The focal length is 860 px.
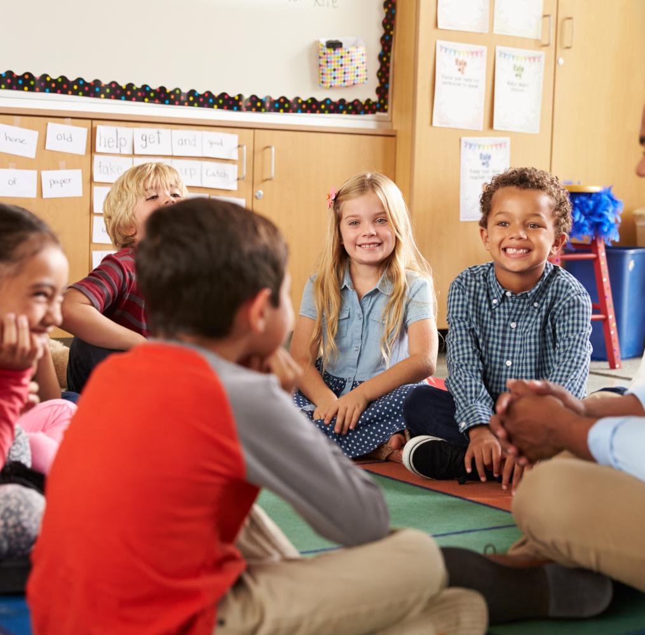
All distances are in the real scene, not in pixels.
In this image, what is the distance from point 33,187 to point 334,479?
2.52 metres

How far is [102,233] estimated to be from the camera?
316cm

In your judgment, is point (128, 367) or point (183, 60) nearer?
point (128, 367)

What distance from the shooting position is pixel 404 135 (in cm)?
358

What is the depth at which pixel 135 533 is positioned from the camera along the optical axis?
798mm

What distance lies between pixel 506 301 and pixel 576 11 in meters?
2.40

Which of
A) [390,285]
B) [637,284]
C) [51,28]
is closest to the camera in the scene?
[390,285]

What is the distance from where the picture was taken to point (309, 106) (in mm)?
3473

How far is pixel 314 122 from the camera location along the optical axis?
3496 millimetres

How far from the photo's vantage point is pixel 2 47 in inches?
119

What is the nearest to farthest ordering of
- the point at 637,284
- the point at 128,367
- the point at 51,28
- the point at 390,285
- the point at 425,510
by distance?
the point at 128,367 < the point at 425,510 < the point at 390,285 < the point at 51,28 < the point at 637,284

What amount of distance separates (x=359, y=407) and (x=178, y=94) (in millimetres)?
1773

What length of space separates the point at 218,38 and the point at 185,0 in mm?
182

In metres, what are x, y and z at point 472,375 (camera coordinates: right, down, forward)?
(0.32, 0.12, 1.85)

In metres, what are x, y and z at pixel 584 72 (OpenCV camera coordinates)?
(1.18, -1.10, 3.87)

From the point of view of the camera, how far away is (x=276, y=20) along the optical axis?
11.1ft

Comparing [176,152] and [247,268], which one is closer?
[247,268]

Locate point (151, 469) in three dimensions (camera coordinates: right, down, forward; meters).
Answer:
(-0.16, 0.14, 0.81)

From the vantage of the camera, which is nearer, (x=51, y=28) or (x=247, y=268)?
(x=247, y=268)

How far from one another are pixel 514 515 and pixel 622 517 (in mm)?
165

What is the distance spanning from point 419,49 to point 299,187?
2.39 ft

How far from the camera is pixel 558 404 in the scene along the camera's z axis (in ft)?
4.00

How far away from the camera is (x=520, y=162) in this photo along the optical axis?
12.4 ft
